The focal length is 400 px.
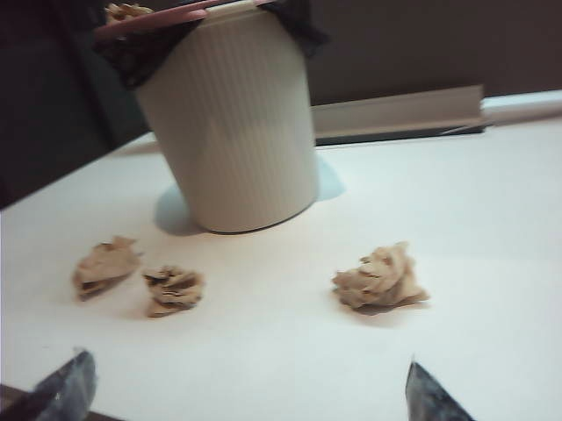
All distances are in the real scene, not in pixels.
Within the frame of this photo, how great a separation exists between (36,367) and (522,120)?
2.377 ft

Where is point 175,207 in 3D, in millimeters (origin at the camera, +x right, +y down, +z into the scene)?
(-177, -3, 638)

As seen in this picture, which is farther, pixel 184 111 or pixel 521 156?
pixel 521 156

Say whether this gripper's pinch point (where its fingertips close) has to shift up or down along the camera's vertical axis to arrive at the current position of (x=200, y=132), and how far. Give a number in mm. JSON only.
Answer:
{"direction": "up", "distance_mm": 121}

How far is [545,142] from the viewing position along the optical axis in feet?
1.816

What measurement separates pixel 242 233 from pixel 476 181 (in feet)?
0.979

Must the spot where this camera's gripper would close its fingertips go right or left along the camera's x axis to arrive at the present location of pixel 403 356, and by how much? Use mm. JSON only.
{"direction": "right", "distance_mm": 94}

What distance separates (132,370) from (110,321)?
8.8 cm

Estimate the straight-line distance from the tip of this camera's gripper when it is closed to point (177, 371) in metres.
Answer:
0.262

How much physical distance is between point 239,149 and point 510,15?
20.68 inches

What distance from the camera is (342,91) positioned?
0.810 metres

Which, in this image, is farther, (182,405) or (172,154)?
(172,154)

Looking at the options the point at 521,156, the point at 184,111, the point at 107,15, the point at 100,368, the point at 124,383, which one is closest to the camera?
the point at 100,368

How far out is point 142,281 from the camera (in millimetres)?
463

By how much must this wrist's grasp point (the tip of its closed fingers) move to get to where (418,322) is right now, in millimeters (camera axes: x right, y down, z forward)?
(113, 52, 220)

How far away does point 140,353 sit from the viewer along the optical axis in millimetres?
355

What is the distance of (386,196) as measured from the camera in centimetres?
51.4

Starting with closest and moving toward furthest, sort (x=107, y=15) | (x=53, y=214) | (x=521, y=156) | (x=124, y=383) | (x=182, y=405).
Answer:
(x=182, y=405), (x=124, y=383), (x=107, y=15), (x=521, y=156), (x=53, y=214)

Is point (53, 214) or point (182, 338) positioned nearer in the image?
point (182, 338)

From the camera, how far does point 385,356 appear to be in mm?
293

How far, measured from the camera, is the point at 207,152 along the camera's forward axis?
0.449 m

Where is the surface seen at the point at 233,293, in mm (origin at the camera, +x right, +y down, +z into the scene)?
(-53, 85, 404)

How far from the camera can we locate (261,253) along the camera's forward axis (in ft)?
1.499

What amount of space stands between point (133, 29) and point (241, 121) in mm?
132

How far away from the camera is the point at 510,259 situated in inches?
14.08

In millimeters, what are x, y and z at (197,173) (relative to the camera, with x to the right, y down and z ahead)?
(-105, -43, 472)

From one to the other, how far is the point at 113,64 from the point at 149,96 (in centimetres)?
4.5
